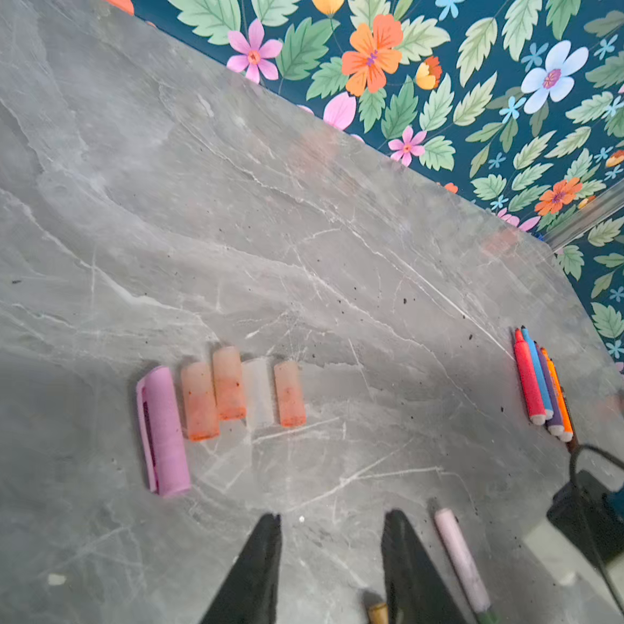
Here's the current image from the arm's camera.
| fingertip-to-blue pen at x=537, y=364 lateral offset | right: 9.7 inches |
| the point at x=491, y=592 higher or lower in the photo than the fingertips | lower |
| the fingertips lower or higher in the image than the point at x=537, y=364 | lower |
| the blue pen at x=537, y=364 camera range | 16.9 inches |
